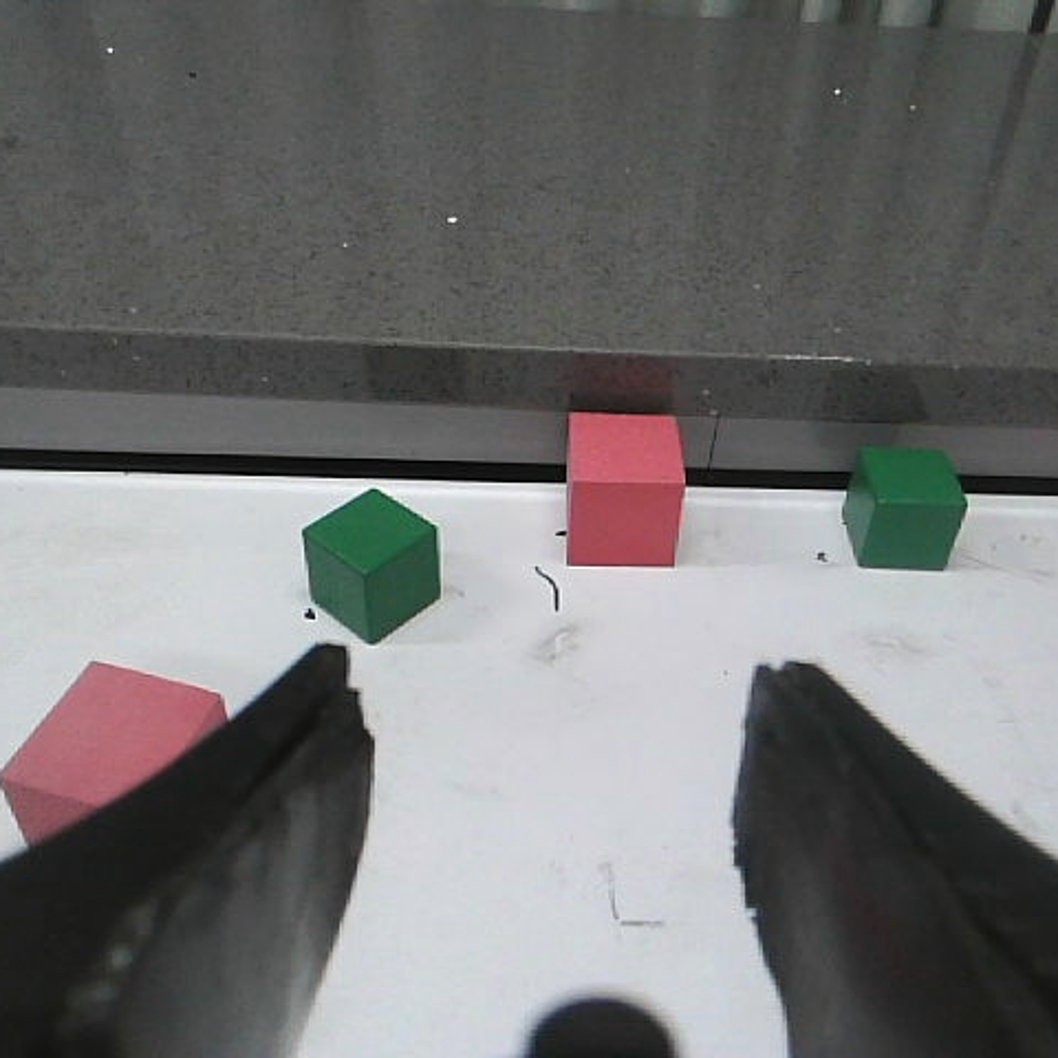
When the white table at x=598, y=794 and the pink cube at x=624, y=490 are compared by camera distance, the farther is the pink cube.
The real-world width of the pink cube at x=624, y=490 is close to 6 centimeters.
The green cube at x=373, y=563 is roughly 7 centimeters across.
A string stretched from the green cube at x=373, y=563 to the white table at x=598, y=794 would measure 15 centimeters.
